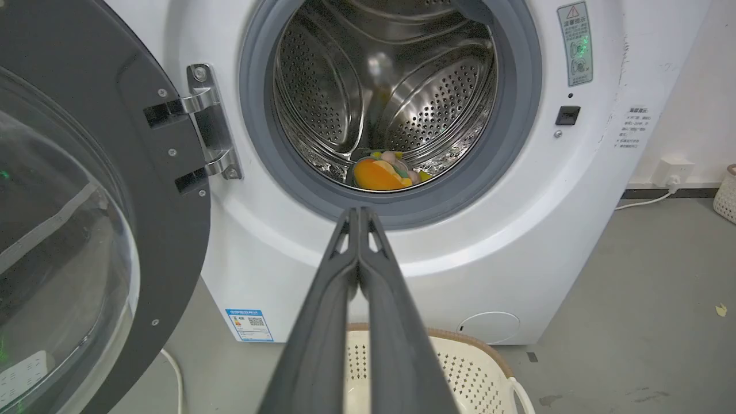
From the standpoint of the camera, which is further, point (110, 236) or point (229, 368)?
point (229, 368)

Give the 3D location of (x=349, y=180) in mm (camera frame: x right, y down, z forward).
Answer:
(-30, -39, 564)

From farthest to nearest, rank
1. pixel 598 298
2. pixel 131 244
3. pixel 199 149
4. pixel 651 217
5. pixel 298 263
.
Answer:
pixel 651 217 > pixel 598 298 > pixel 298 263 > pixel 199 149 > pixel 131 244

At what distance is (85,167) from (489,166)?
412 millimetres

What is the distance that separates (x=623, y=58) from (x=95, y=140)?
48.9 cm

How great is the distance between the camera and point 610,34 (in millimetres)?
258

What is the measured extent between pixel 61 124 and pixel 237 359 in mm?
540

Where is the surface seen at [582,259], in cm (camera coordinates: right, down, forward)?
(32.5, 8.7, 40.6)

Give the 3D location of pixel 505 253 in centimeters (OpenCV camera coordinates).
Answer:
(20.7, 7.8, 40.6)

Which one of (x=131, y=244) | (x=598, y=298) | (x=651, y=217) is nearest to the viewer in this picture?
(x=131, y=244)

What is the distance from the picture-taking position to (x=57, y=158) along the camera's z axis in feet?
0.688

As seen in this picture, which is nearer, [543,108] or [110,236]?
[110,236]

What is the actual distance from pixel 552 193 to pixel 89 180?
494 millimetres

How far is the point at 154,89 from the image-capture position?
0.832 feet

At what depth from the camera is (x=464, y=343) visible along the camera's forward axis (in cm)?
43.9

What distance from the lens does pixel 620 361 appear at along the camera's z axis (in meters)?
0.532

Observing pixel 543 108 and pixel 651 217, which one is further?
pixel 651 217

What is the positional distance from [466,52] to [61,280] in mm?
751

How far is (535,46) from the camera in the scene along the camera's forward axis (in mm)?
277

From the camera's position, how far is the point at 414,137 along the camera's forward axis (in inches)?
28.66

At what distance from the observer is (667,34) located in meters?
0.245

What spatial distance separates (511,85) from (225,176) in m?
0.369

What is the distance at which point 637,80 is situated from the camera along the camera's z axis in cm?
27.0
